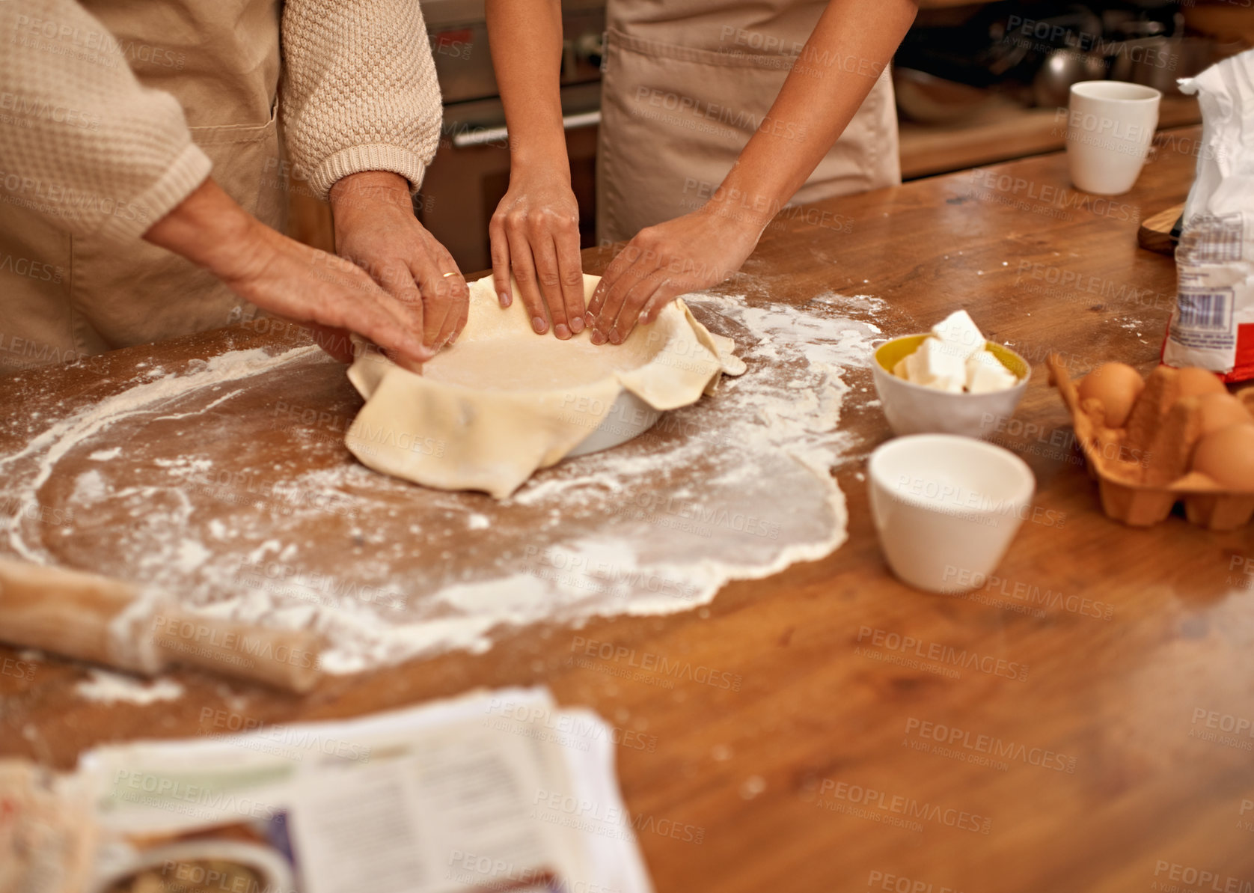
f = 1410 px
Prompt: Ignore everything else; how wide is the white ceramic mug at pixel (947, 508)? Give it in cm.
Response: About 9 centimeters.

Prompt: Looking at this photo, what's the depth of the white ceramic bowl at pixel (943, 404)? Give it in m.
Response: About 0.87 meters.

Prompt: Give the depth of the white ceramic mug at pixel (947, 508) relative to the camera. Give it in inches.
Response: About 30 inches.

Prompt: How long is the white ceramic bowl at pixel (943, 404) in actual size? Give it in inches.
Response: About 4 inches.

